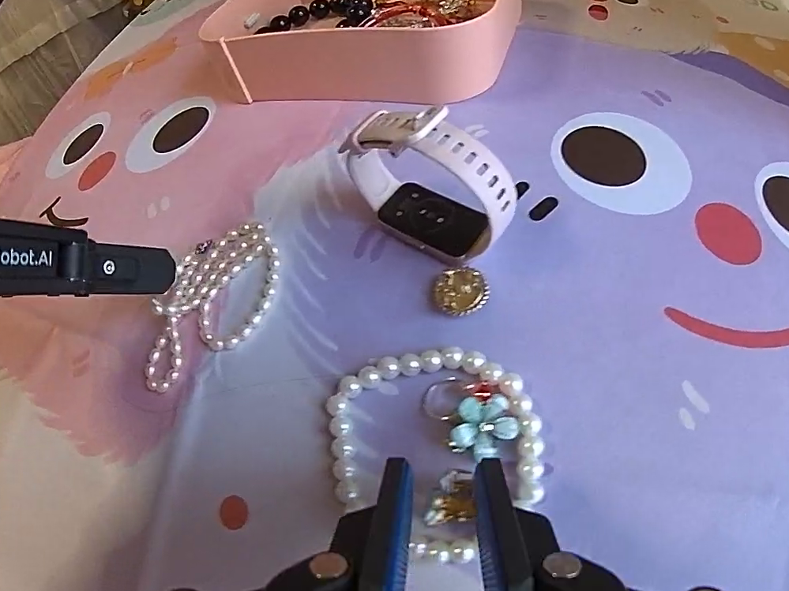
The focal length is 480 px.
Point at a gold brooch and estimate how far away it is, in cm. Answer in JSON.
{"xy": [460, 290], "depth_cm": 17.4}
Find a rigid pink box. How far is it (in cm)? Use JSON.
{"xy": [362, 48], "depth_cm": 19.9}
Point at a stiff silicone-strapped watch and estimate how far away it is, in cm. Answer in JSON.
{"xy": [433, 190], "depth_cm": 20.2}
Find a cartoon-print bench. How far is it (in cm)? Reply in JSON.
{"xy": [757, 435], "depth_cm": 14.6}
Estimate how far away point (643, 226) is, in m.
0.185
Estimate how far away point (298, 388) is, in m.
0.172
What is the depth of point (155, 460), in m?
0.166
